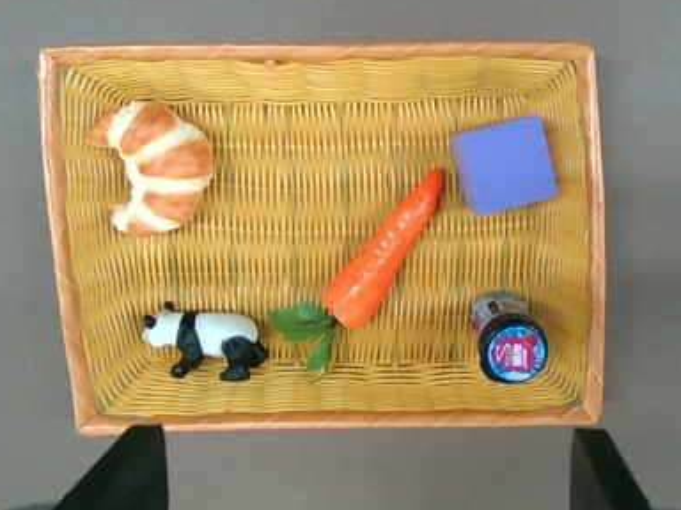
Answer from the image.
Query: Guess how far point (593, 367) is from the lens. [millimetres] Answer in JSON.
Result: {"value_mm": 496}
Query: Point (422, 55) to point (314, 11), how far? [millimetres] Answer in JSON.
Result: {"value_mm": 110}
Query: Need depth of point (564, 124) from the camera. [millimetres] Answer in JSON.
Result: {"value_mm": 490}
